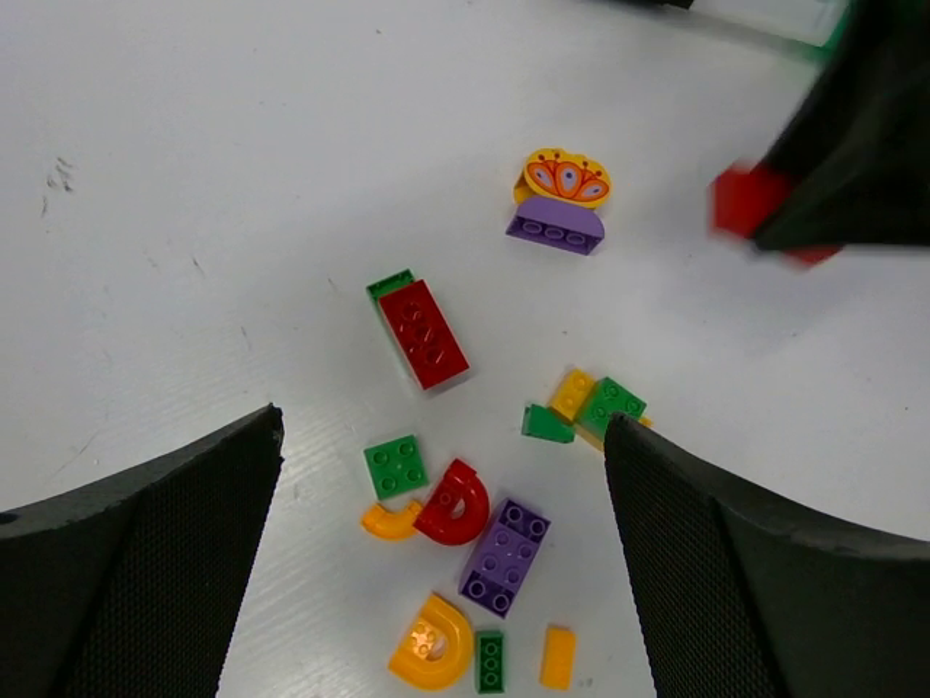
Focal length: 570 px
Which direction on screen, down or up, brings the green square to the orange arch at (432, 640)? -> Down.
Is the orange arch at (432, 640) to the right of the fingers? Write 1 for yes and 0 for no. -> 0
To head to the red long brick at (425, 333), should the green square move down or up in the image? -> Up.
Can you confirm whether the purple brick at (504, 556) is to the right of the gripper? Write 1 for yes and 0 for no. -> 1
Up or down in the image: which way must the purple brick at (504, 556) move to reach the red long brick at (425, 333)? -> Up.
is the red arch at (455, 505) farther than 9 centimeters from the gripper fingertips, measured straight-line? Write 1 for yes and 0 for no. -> 1
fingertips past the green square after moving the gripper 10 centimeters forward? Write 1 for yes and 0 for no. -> 1
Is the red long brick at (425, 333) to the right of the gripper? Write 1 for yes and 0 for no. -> 0
